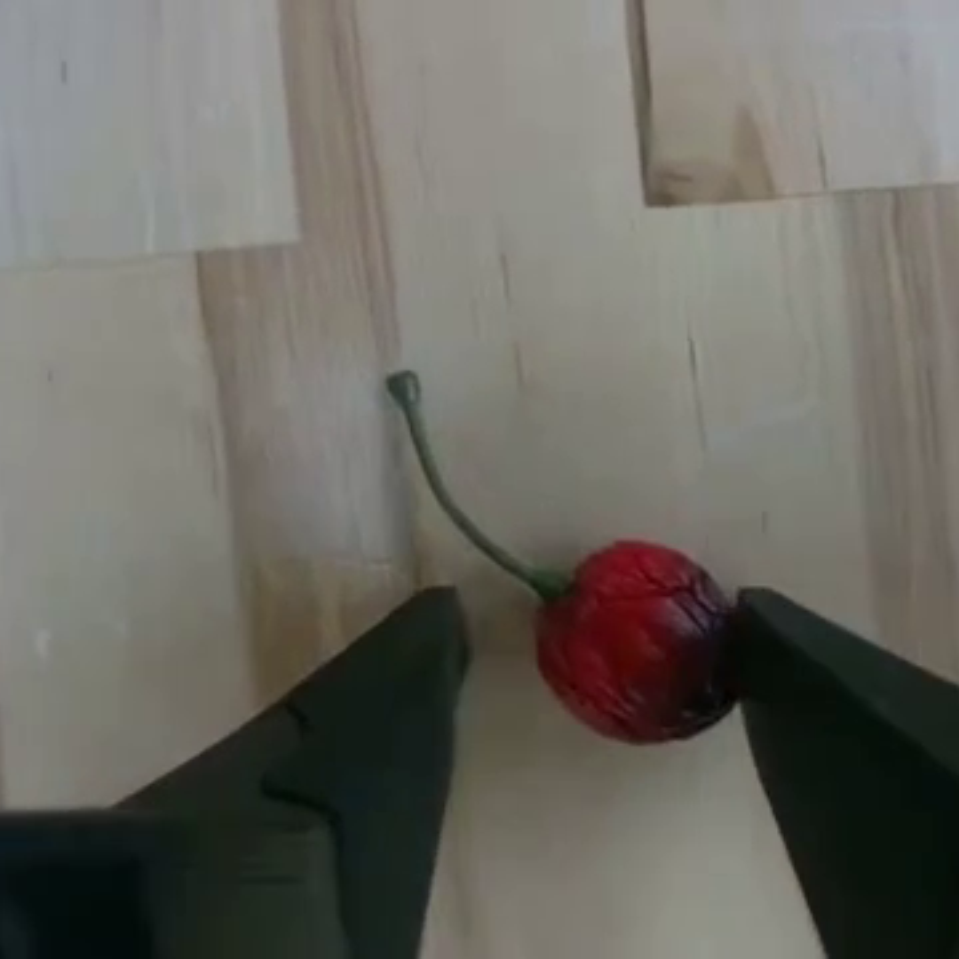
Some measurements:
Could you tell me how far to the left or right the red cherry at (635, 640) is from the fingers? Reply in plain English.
Compared with the fingertips, the red cherry at (635, 640) sits off to the side by 0.2 cm right.
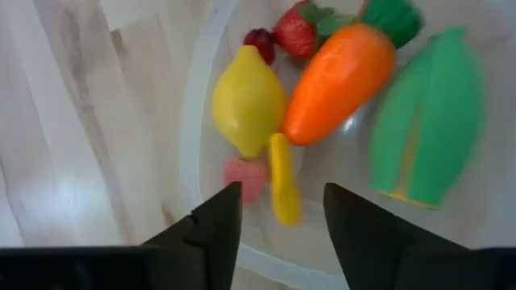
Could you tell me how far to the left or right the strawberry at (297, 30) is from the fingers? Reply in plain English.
Compared with the fingertips, the strawberry at (297, 30) sits off to the side by 1.6 cm right.
